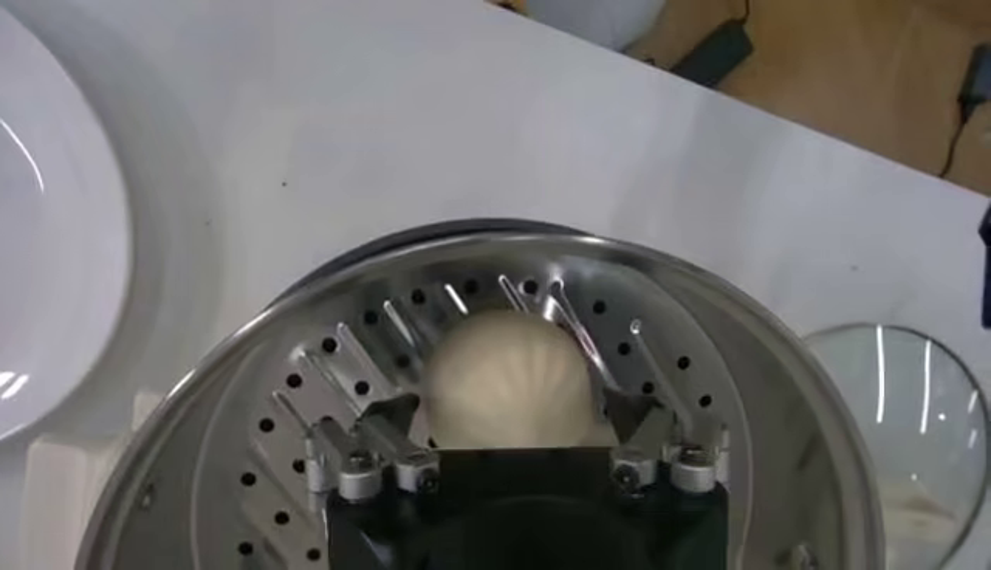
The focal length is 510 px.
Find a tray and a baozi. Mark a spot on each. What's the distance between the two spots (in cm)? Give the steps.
Tray: pixel (296, 420), depth ≈ 23.4 cm
Baozi: pixel (511, 374), depth ≈ 23.6 cm
Offset across the image ≈ 10.2 cm
Depth offset = 23.6 - 23.4 = 0.2 cm
Straight-line distance = √(offset across the image² + depth offset²) = √(10.2² + 0.2²) = 10.2 cm
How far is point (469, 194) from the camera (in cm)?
37.5
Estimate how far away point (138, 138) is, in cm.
33.6
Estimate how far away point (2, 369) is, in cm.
33.8
